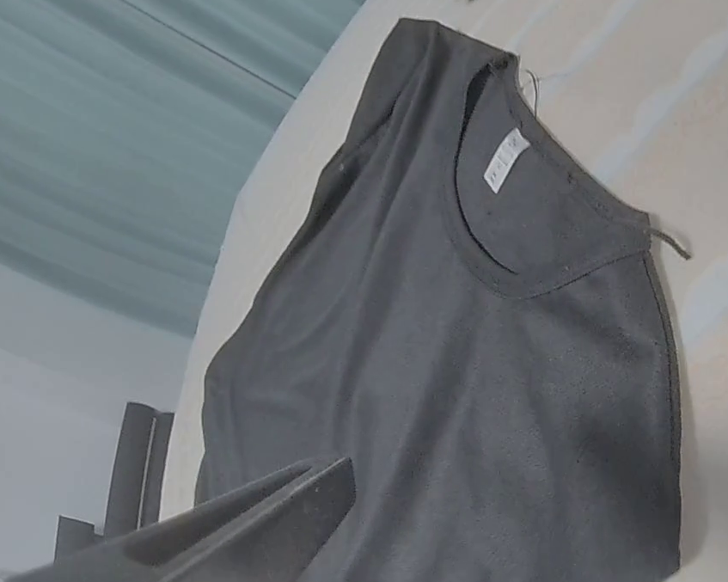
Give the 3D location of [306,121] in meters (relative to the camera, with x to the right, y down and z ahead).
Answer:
(-0.131, -0.336, 0.904)

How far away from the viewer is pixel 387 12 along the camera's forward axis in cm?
70.3

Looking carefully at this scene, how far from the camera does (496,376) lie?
16.6 centimetres

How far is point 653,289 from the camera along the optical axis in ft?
0.372

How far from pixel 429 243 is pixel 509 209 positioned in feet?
0.195

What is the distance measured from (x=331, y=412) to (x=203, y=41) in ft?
5.382

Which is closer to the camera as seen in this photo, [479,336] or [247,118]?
[479,336]

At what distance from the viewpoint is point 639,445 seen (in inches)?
3.98

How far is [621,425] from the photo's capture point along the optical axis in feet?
0.355

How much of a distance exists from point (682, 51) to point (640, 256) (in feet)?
0.305

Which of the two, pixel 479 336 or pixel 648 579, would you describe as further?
pixel 479 336

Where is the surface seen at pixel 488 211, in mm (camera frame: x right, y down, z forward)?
(59, -39, 211)

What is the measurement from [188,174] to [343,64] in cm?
127.0

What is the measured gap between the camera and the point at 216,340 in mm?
839

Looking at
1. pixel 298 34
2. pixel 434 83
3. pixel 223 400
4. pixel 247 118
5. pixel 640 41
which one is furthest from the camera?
pixel 247 118

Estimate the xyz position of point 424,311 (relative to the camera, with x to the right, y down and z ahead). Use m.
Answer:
(0.030, 0.011, 0.228)

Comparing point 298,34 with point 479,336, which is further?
point 298,34

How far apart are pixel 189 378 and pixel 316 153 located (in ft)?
2.142

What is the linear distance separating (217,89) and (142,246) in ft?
3.056

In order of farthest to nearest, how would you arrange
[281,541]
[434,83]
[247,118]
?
[247,118]
[434,83]
[281,541]

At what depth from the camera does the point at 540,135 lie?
0.626 ft

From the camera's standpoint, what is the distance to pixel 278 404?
1.270 feet

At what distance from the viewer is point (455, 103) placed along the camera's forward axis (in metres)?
0.284
